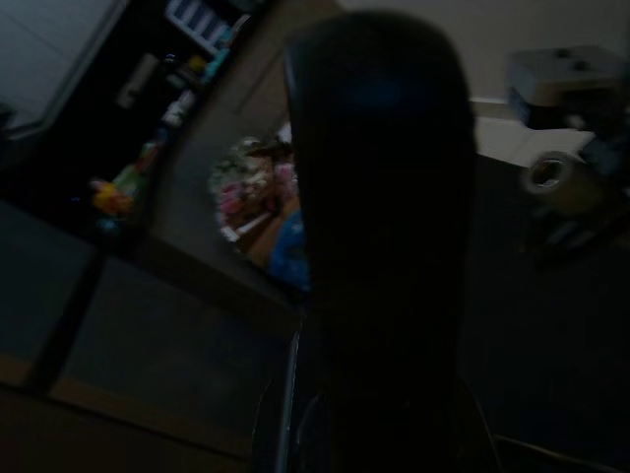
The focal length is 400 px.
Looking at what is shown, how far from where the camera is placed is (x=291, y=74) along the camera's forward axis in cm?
5.2

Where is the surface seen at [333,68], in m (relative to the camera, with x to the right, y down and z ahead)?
(0.002, -0.019, 0.046)

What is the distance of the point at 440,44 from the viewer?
0.049 metres

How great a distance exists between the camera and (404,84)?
4.3cm

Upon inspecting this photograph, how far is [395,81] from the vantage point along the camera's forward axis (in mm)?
43

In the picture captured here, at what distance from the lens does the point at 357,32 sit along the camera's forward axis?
4.6 cm

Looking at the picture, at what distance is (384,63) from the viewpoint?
43mm

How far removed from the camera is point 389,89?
0.142ft

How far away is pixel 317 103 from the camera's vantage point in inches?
1.88

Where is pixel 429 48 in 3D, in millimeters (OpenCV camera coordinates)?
(13, -21, 46)

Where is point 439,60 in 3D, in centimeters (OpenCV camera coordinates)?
(1.4, -2.0, 4.6)

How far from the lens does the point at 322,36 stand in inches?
1.87
